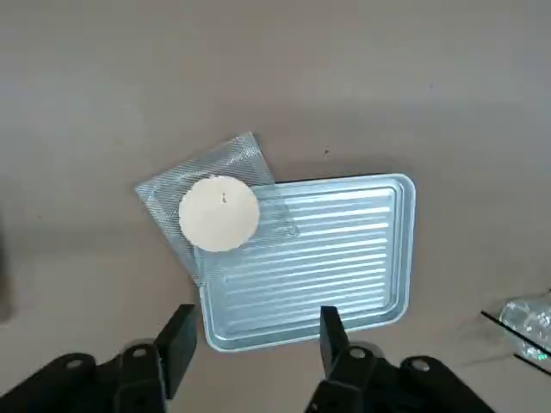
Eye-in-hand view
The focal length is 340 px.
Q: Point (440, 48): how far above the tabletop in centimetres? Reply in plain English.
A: It's 0.0 cm up.
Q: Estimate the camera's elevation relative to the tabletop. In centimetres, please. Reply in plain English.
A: The camera is at 35.6 cm.
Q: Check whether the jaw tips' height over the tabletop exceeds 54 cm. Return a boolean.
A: False
